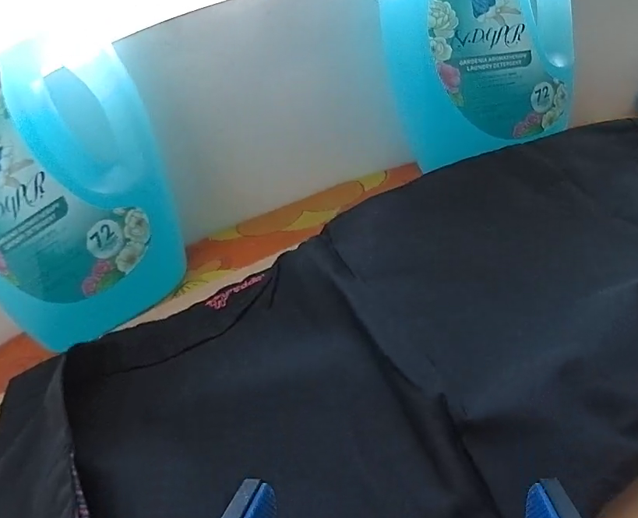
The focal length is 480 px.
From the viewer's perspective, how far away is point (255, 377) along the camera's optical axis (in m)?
0.229

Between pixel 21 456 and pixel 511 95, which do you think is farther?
pixel 511 95

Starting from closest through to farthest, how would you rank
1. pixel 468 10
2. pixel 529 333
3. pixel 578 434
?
1. pixel 578 434
2. pixel 529 333
3. pixel 468 10

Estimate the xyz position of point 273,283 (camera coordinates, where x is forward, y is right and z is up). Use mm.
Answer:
(288, -28, -14)

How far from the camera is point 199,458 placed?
19.7cm

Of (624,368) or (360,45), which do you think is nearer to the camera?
(624,368)

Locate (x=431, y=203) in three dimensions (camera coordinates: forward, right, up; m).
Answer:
(0.305, 0.072, 0.037)

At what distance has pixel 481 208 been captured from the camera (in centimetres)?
29.4

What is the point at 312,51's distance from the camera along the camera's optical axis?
34.8cm

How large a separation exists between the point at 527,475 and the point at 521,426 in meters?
0.018

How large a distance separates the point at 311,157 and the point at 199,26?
14.3cm

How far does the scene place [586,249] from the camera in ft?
0.803

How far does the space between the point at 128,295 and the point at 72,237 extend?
6.4cm

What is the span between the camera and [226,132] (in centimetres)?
36.2

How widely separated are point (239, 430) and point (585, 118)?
16.89 inches

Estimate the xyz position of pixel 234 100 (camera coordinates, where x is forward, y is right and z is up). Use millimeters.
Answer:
(352, -67, 123)

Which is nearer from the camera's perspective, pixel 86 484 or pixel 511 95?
pixel 86 484

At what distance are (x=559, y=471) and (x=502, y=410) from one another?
0.030 metres

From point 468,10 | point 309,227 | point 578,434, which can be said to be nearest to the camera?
point 578,434

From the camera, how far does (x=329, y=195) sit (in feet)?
1.334

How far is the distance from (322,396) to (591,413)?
0.363 ft

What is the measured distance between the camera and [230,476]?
0.599ft

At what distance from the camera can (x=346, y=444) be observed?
170 mm
